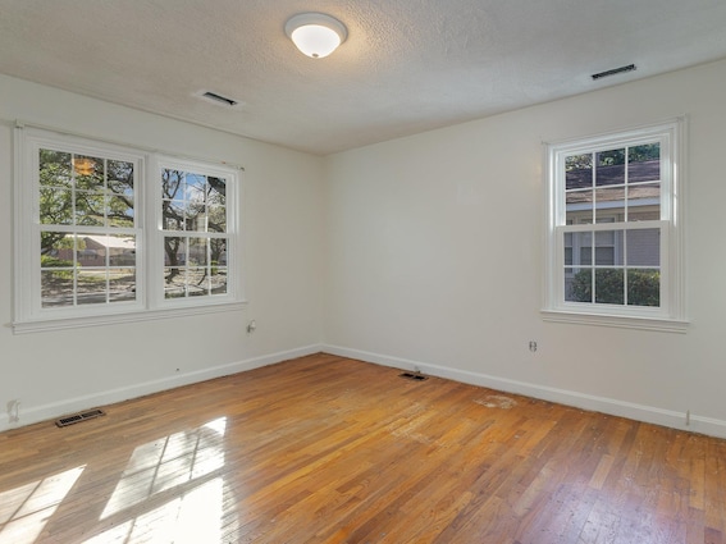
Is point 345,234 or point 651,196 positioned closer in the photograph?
point 651,196

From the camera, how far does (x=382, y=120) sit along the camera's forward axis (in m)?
4.10

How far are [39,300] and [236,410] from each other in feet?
6.15

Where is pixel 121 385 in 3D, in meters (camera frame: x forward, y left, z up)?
(3.70, 2.27, -1.07)

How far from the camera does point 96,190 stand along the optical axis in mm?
3616

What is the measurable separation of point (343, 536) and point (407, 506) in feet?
1.33

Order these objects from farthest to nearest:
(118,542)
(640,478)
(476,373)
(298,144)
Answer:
(298,144)
(476,373)
(640,478)
(118,542)

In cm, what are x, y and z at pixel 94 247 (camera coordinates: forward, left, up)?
(360, 246, 22)

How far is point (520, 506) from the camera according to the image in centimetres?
208

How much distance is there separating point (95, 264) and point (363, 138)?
3.12 metres

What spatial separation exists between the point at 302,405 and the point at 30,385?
2.21 metres

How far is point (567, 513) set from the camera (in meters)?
2.01

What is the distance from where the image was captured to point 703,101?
2.89m

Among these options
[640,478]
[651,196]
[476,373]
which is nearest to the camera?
[640,478]

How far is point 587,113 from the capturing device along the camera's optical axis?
134 inches

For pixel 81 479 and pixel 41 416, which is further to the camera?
pixel 41 416

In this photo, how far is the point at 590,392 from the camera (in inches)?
134

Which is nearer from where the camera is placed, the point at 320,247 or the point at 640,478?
the point at 640,478

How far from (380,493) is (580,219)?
2917 mm

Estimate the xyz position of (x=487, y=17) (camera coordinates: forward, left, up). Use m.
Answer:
(2.32, -0.74, 1.53)

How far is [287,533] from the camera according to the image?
1.88m

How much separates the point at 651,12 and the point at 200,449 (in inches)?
157

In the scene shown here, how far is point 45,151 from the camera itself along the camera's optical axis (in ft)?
11.0
